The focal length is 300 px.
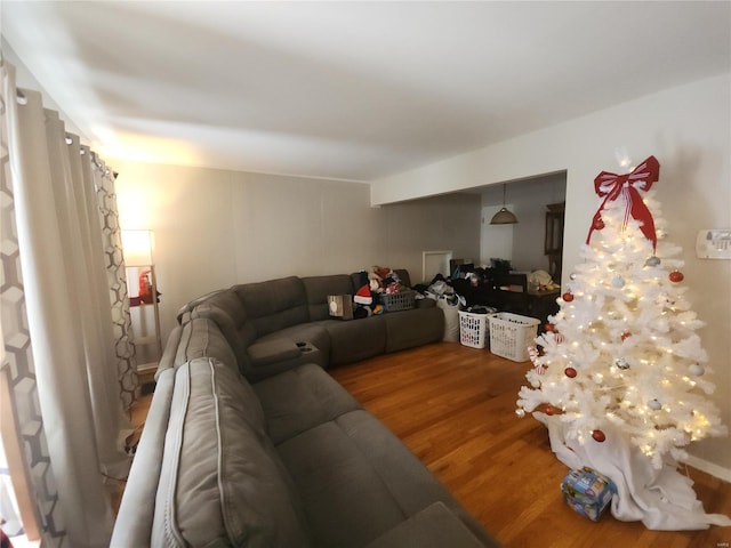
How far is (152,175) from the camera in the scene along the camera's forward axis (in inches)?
118

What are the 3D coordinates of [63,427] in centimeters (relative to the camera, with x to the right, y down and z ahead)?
(-121, 62, 118)

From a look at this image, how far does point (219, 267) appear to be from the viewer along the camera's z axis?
3.38 metres

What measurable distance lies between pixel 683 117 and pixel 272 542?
267cm

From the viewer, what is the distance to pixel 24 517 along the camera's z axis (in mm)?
1035

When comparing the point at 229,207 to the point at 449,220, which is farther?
the point at 449,220

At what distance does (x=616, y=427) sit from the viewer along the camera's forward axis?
154 cm

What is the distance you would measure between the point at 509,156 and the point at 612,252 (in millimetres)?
1264

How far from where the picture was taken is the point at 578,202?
6.97ft

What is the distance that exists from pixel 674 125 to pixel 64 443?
11.2ft

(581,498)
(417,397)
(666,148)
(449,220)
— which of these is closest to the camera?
(581,498)

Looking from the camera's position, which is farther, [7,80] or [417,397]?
[417,397]

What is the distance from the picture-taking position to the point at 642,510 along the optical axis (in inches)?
55.8

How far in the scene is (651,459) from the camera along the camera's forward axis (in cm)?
147

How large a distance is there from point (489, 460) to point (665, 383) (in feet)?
3.27

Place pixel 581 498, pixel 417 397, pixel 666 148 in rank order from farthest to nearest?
pixel 417 397, pixel 666 148, pixel 581 498

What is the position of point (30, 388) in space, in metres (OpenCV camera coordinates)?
(-1.27, 0.44, 1.12)

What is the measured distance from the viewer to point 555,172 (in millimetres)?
2299

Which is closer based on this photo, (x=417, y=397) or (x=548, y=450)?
(x=548, y=450)

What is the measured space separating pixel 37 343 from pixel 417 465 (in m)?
1.57

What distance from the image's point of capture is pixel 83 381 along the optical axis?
1346 mm

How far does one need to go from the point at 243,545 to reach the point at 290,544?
14cm

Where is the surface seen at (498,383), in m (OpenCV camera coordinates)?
(1.23, 1.01, 2.72)
